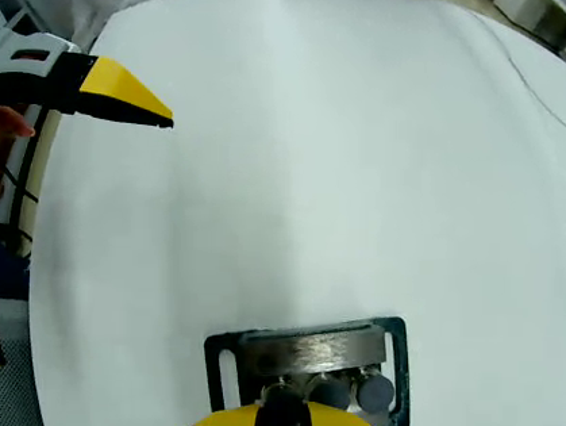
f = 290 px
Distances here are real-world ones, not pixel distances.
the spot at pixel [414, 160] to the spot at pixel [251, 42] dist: 0.211 m
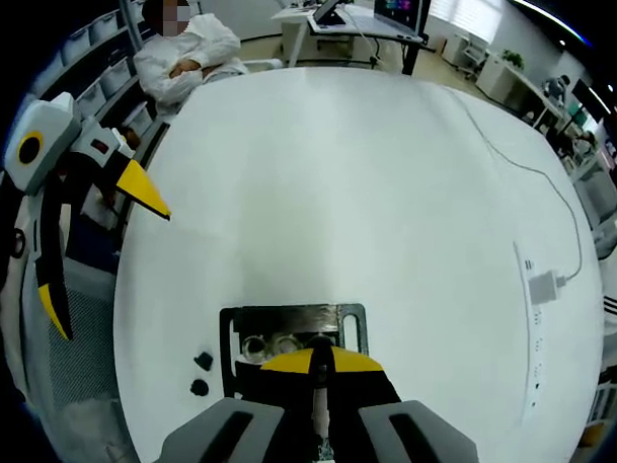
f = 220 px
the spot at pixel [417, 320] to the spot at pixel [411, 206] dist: 0.131 m
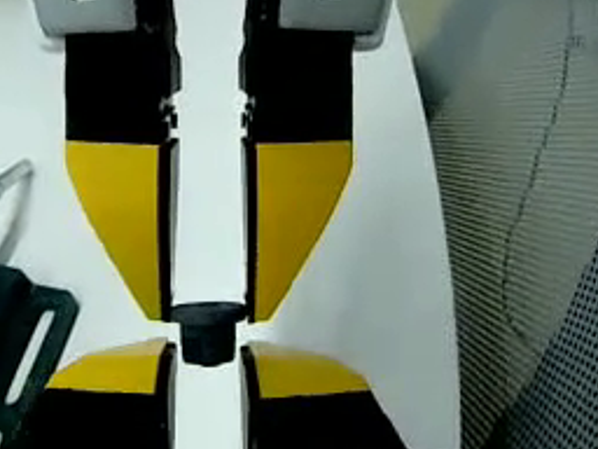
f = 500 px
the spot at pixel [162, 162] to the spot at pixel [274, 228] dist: 0.028 m
